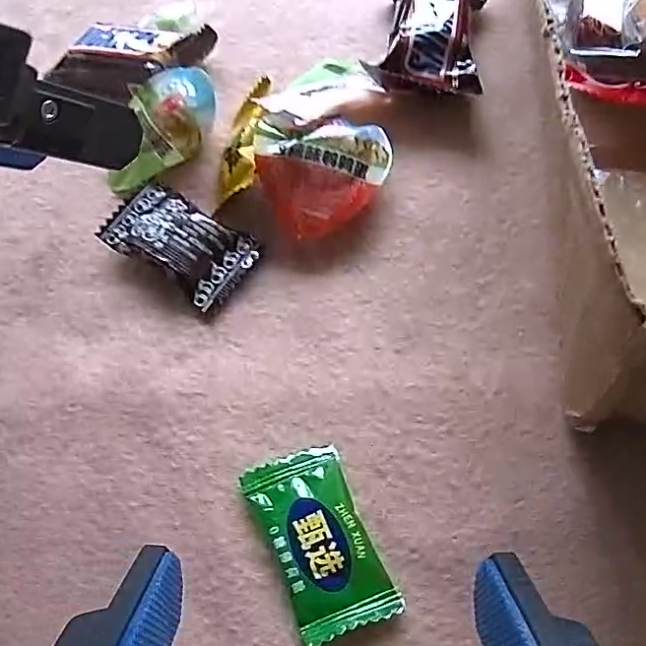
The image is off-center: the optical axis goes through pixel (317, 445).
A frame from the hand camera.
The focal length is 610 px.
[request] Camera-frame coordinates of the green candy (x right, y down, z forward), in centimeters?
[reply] (-0.5, 2.2, 14.6)
